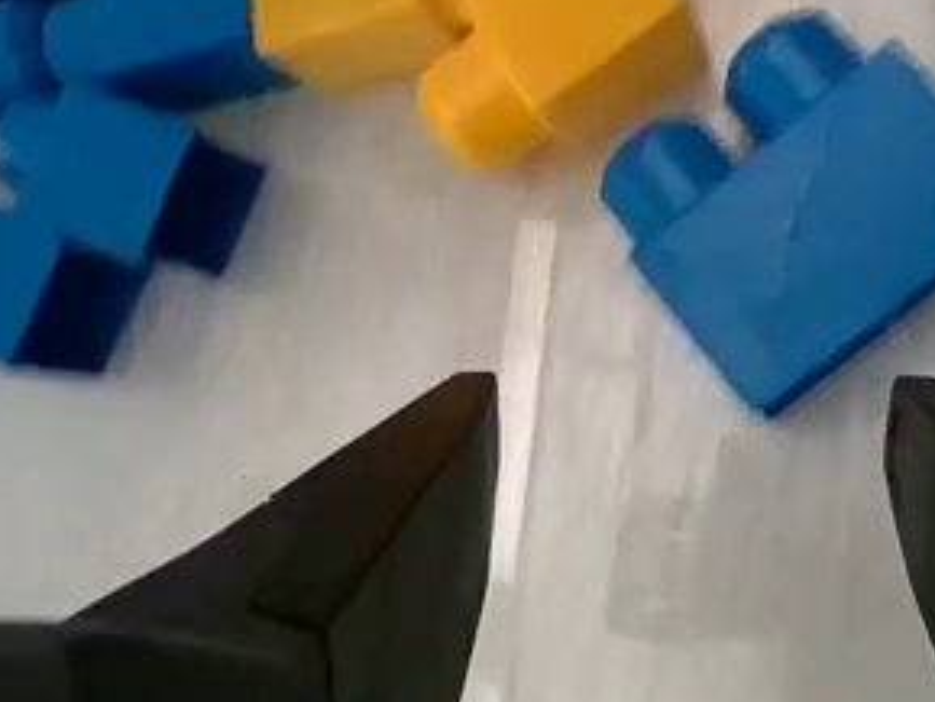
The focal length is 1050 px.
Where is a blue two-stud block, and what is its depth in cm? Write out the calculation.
Pixel: (114, 169)
Opposite edges: (94, 246), (148, 110)
Size in pixels = √((148 - 94)² + (246 - 110)²) = 146 px
Physical size ≈ 3.1 cm
Distance = focal length · physical size / size in pixels = 1050 · 3.1 / 146 = 22.3 cm
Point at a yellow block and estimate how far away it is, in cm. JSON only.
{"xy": [580, 50], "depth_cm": 20.9}
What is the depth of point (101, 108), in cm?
23.1
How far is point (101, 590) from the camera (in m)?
0.245
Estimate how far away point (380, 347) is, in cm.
23.9
